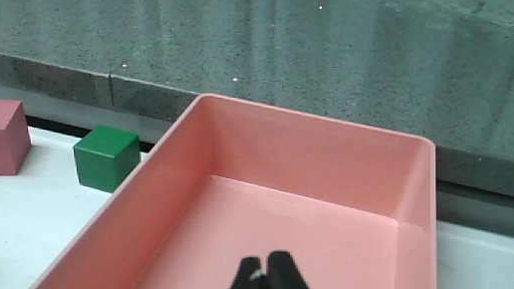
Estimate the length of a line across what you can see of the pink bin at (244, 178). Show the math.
Physical span ≈ 25.3 cm
Edges: (63, 252), (434, 248)
Apparent span = √((434 - 63)² + (252 - 248)²) = 371 px
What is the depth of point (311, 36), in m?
0.683
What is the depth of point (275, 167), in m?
0.514
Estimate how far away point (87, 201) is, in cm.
50.2
